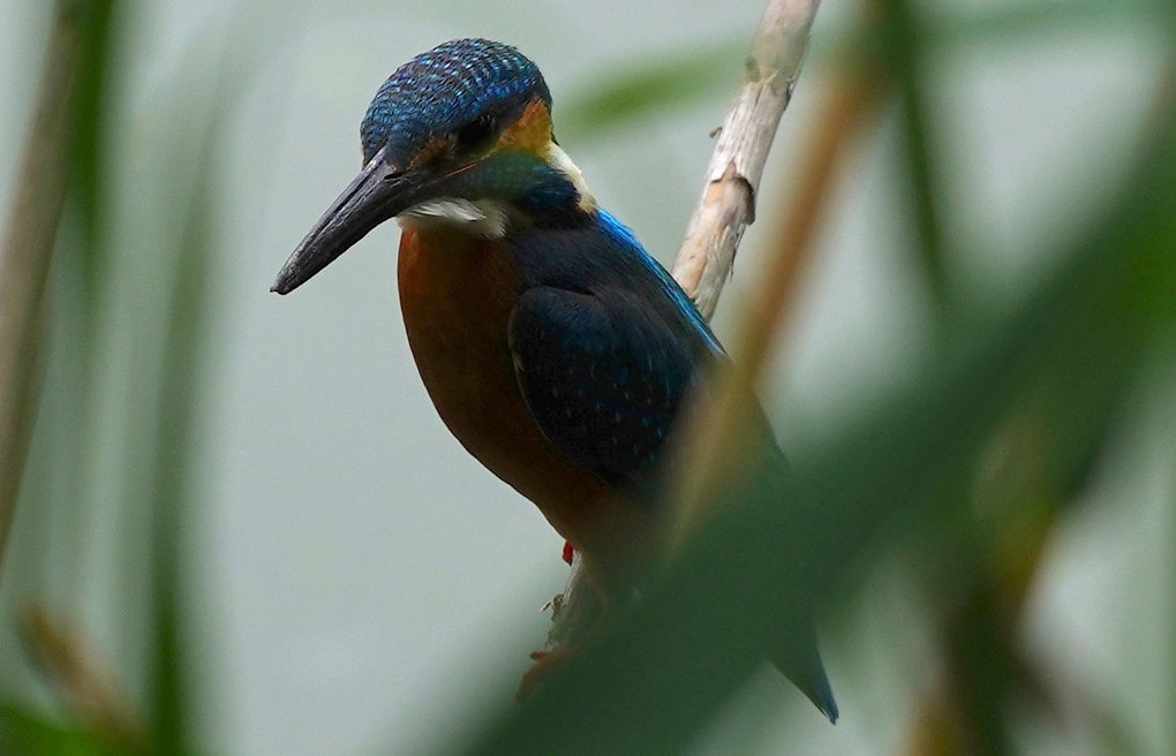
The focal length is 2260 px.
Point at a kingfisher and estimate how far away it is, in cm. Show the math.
Position in the image: (530, 307)
Opposite edges: (394, 76), (827, 716)
Size in the image = sqrt((827 - 394)**2 + (716 - 76)**2) = 773 px
Real size ~ 13.2 cm
Depth = focal length * real size / size in the image = 2260 * 13.2 / 773 = 38.6 cm
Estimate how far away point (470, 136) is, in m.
0.351
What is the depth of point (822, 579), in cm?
17.6
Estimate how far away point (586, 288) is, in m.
0.395
